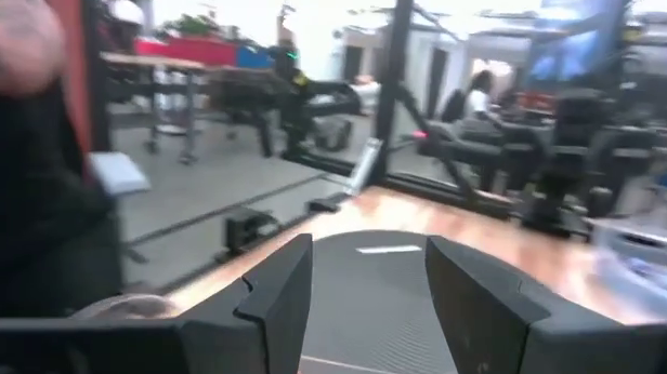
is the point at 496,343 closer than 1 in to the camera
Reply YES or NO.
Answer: NO
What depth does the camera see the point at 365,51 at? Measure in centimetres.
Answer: Approx. 431.3 cm
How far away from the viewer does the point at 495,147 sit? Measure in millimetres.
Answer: Approx. 1172 mm
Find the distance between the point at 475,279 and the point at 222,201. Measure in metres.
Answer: Approx. 2.568 m
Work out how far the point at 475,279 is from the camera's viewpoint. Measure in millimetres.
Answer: Approx. 74 mm
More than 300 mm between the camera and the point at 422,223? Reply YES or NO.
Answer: YES
